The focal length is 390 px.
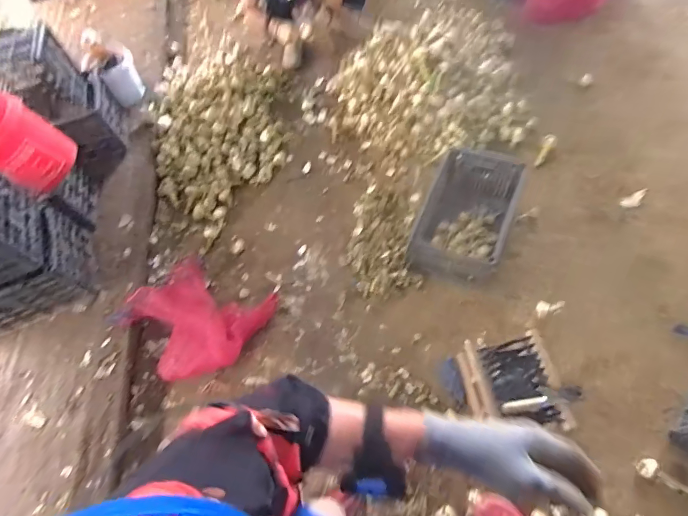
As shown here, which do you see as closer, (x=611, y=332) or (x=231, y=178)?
(x=611, y=332)

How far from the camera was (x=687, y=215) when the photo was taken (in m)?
1.436

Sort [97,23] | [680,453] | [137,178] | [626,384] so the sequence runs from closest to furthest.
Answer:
[680,453], [626,384], [137,178], [97,23]

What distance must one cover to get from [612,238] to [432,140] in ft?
2.698

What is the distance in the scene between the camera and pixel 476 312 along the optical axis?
56.60 inches

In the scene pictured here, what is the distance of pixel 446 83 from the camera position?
1.673m

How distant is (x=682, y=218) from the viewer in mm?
1439

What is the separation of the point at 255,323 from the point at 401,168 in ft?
3.027

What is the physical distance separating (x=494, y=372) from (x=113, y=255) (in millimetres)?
1388

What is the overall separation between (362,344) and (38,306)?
43.11 inches

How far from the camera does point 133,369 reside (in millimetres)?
1323

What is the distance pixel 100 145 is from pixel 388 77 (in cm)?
125.9

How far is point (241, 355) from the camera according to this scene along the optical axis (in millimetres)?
1373

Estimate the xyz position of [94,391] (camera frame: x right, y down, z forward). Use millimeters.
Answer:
(-801, 431, 1245)

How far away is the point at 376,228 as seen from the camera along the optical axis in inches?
62.67

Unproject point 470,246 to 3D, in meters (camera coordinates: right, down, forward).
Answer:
(0.472, -0.042, 1.446)

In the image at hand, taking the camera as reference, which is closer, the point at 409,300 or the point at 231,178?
the point at 409,300

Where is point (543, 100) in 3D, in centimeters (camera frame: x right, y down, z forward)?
(95.7, -75.2, 187.5)

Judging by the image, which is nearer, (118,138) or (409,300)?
(409,300)

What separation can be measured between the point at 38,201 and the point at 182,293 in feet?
1.761

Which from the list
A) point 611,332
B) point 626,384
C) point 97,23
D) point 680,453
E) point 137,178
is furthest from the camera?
point 97,23

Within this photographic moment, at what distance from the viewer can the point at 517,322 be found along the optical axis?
1405 mm

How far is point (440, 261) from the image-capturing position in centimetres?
147.6
